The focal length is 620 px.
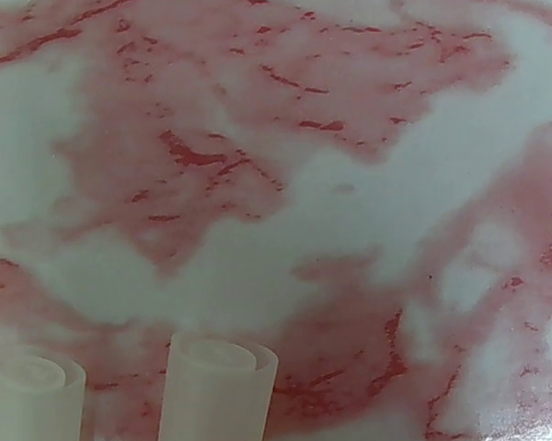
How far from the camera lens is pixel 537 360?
0.307 feet

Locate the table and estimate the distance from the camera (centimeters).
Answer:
(452, 2), 8.4 centimeters

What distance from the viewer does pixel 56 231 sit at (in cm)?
9.0

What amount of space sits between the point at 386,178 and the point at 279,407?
0.039 meters

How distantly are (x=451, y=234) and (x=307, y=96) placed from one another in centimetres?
2.9

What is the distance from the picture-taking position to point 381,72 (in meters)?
0.086

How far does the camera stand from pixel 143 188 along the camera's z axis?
0.291ft

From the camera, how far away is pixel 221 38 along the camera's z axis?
0.085 meters

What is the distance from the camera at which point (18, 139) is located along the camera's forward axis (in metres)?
0.087

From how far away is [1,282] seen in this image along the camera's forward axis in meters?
0.091

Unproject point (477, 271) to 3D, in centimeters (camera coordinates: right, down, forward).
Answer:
(3.0, 0.8, 9.1)

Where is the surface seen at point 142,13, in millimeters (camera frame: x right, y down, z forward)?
(-20, -29, 85)

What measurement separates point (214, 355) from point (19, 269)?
3.3cm

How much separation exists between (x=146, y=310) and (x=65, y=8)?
0.046 meters

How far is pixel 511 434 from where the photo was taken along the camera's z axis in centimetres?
9.6
